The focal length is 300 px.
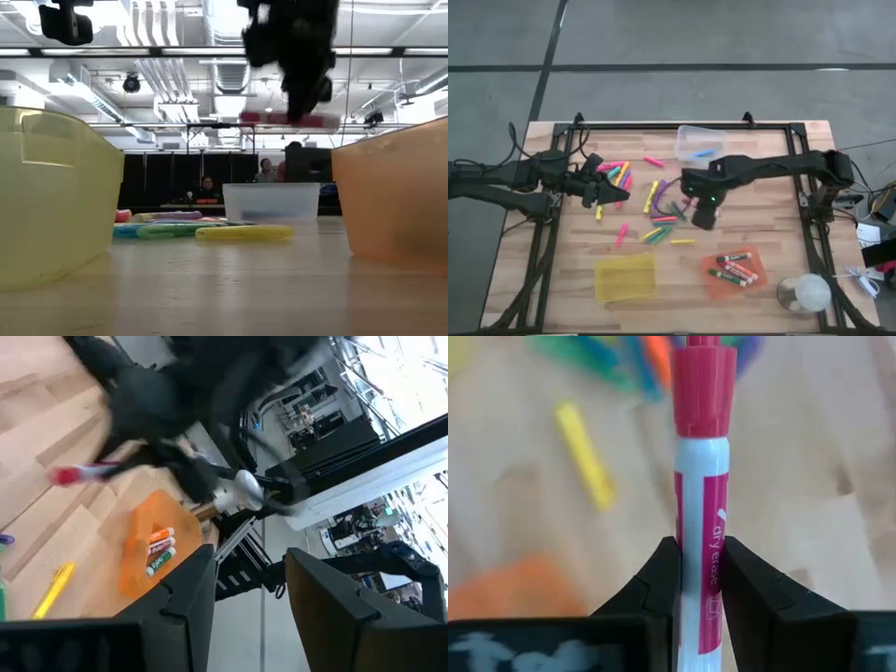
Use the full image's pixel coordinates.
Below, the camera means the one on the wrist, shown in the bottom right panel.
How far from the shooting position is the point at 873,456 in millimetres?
208

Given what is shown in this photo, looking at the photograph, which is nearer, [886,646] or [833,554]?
[886,646]

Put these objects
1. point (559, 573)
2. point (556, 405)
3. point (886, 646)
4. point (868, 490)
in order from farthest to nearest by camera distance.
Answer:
1. point (559, 573)
2. point (556, 405)
3. point (868, 490)
4. point (886, 646)

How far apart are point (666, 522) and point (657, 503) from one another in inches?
0.68

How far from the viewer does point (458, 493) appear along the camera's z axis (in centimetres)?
26.0

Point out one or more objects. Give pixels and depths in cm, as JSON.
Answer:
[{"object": "red cap", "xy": [698, 392], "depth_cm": 8.5}]

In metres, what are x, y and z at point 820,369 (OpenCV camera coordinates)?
(0.100, -0.091, 0.201)

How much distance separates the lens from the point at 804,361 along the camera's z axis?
20.2cm

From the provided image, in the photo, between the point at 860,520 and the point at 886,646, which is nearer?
the point at 886,646

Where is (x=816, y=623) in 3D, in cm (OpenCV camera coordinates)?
(2.3, 1.9, 4.7)

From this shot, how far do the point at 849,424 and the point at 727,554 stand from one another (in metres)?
0.17

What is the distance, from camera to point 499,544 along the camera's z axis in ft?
0.87

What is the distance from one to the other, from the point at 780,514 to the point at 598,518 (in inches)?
5.60

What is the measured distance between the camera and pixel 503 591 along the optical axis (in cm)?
27.2

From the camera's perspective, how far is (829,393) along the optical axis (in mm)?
204

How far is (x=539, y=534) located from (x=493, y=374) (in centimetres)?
13.1

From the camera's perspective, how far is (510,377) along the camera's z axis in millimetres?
235

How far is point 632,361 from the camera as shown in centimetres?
21.8
